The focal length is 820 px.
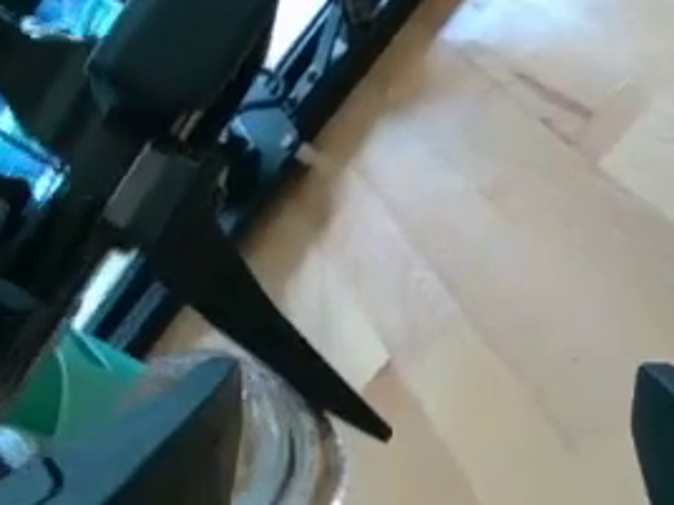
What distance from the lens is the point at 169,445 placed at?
8.0cm

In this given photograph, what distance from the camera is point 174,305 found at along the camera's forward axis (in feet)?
1.973

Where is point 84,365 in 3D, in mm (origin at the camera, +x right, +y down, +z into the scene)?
(-136, 61, 442)

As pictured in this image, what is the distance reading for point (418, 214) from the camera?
456 mm

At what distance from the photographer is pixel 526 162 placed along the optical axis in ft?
1.351

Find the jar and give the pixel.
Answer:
[282,458]

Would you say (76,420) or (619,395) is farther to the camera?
(76,420)

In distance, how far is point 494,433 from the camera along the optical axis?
362mm

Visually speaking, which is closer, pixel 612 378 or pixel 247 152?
pixel 612 378

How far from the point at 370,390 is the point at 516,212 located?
0.120 metres

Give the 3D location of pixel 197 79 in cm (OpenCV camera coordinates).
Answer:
(-3.0, -3.7, 17.5)

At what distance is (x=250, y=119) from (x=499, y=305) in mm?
263

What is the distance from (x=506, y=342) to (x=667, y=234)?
0.087 m

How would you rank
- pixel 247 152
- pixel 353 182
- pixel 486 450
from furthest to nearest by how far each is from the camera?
pixel 247 152, pixel 353 182, pixel 486 450

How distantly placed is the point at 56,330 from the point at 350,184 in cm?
33.4

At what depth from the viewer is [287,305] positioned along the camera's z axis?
0.513 metres

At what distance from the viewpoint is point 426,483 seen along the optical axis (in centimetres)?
38.0

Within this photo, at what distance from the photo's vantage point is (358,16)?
524mm
